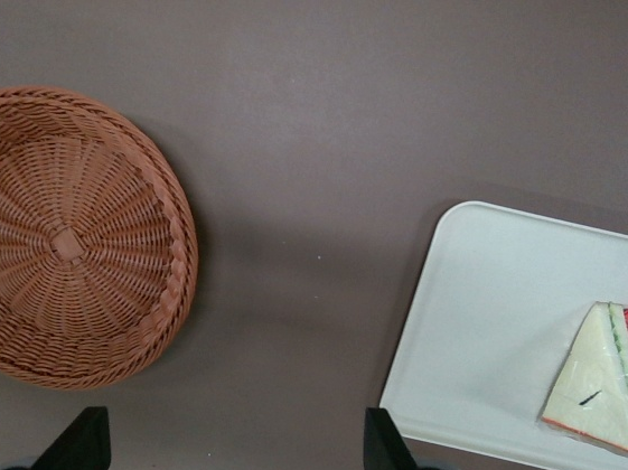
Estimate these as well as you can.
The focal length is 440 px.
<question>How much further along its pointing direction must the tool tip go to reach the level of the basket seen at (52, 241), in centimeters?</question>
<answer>29.7 cm</answer>
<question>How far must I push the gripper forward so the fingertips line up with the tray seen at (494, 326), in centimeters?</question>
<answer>27.9 cm</answer>
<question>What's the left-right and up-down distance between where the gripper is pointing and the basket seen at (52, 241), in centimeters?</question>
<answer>Left by 21.5 cm and up by 3.9 cm</answer>
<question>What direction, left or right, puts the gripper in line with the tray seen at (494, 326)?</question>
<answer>Right</answer>
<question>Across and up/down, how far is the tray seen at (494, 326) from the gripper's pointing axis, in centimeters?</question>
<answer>Right by 24.3 cm and down by 4.8 cm</answer>
